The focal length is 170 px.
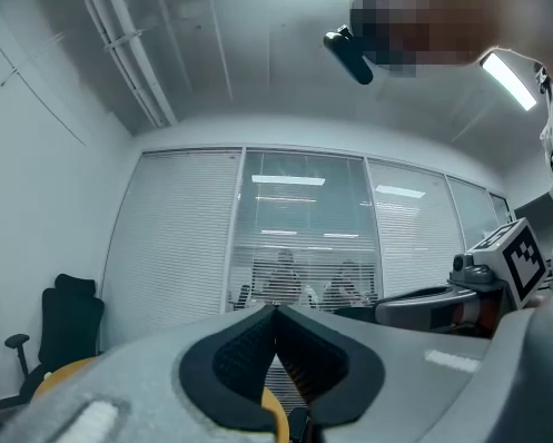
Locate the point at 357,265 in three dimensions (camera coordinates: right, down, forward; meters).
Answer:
(0.578, 0.311, 1.105)

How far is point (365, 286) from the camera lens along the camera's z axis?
3.466 feet

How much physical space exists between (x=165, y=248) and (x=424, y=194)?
7.659ft

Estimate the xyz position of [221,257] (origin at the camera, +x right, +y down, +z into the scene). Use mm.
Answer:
(-374, 248, 1101)

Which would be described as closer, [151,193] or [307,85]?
[151,193]

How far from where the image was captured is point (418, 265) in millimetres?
1107

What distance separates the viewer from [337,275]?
3.542 ft

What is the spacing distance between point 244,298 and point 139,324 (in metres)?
0.840

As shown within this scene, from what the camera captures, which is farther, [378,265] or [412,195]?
[412,195]

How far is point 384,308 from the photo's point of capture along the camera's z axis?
0.145 metres

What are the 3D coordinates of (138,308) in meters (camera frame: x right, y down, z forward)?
(-1.017, 0.643, 0.938)

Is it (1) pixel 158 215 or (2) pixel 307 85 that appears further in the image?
(2) pixel 307 85

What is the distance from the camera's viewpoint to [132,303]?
0.947 metres

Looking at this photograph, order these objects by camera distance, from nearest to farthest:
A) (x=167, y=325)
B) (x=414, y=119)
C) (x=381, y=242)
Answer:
(x=167, y=325) < (x=381, y=242) < (x=414, y=119)

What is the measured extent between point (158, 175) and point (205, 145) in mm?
510

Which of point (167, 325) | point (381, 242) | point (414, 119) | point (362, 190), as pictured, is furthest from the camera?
point (414, 119)

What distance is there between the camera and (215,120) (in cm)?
151.6

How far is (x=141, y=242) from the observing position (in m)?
1.107

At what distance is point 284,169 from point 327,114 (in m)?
0.902

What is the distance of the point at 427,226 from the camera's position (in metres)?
1.221

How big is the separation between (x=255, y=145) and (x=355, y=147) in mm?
938

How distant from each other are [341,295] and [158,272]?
130.2 centimetres

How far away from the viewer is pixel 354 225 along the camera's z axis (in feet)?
3.949
